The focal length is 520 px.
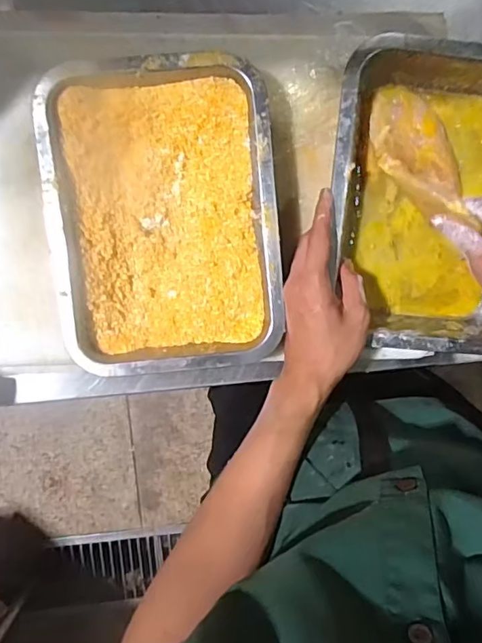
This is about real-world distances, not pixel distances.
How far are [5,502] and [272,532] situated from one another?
1.256m

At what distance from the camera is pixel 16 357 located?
50.2cm

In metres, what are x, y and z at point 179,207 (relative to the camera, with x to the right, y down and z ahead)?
(-0.057, -0.105, 0.480)

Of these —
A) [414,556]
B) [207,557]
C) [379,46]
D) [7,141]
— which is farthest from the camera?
[7,141]

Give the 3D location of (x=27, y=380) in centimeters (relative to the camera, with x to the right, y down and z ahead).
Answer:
(-20.5, 5.7, 50.2)

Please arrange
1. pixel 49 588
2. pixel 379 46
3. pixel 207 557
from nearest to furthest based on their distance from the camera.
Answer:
1. pixel 207 557
2. pixel 379 46
3. pixel 49 588

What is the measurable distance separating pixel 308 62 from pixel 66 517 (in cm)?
132.6

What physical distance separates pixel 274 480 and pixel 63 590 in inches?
48.97

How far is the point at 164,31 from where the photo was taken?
0.475m

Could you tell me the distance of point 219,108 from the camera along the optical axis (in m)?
0.444

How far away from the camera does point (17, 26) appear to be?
0.475 m

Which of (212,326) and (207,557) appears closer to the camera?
(207,557)

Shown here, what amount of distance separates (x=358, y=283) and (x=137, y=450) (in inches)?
43.21

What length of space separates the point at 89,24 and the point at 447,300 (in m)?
0.424

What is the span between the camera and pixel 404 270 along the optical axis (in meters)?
0.497

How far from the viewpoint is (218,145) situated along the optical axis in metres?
0.451

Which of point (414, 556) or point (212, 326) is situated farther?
point (212, 326)

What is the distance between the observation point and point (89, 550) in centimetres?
140.3

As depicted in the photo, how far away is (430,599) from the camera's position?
0.837ft

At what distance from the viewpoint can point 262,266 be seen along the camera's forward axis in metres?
0.460

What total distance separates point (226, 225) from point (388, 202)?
6.29 inches

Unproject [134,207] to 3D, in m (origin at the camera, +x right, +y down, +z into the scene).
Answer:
(-0.098, -0.104, 0.479)
